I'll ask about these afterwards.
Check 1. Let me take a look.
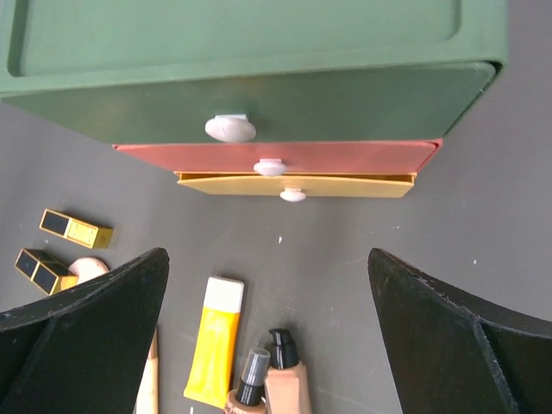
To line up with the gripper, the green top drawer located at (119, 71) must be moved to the right in this image.
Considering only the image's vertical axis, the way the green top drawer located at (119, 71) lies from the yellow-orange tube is up.
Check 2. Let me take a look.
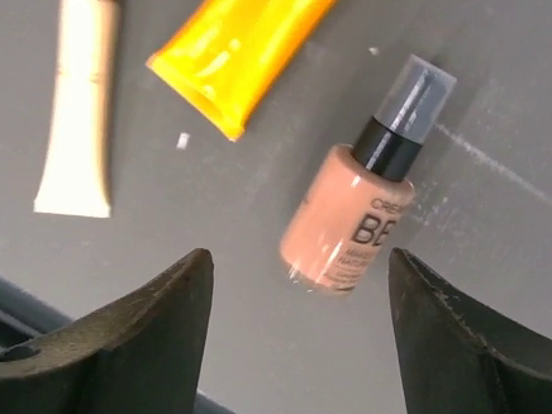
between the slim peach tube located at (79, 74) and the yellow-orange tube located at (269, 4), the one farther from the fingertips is the slim peach tube.
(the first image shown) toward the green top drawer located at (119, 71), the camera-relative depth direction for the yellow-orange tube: closer
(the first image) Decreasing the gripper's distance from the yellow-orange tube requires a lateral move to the left.
